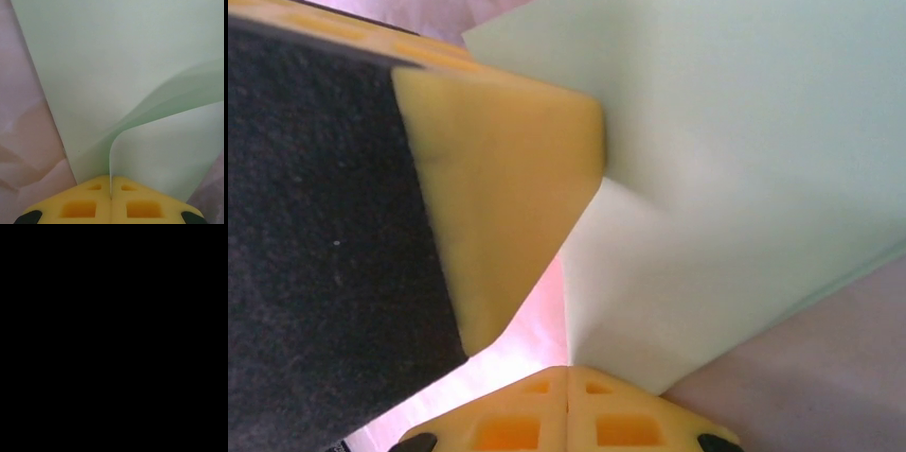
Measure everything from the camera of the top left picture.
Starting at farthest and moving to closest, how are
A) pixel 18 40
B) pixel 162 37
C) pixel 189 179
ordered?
pixel 189 179 → pixel 162 37 → pixel 18 40

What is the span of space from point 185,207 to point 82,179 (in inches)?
1.59

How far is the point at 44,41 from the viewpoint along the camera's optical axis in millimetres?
71

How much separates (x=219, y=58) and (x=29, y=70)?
0.086m

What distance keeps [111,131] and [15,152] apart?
3.6cm

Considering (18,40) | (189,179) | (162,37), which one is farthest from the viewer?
(189,179)

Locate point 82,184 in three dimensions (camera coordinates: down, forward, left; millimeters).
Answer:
(26, 82, 11)

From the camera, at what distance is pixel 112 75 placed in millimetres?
84

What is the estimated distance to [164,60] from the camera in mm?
93

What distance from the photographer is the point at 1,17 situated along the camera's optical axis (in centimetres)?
6.4

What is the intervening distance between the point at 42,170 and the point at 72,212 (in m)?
0.019

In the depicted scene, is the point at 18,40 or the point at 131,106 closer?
the point at 18,40

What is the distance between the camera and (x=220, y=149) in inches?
4.78

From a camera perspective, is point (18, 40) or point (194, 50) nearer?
point (18, 40)

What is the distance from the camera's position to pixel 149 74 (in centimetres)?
9.1

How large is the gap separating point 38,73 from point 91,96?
2.0 cm

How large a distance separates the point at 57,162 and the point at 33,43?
42mm

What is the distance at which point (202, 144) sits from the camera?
11.5 cm

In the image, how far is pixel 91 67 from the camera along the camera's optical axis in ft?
0.261

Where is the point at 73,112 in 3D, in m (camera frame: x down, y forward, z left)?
(0.000, 0.081, 0.014)

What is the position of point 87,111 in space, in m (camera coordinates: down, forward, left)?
(0.000, 0.083, 0.009)

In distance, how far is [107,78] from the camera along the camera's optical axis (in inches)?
3.28

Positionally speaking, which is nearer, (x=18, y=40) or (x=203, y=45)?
(x=18, y=40)
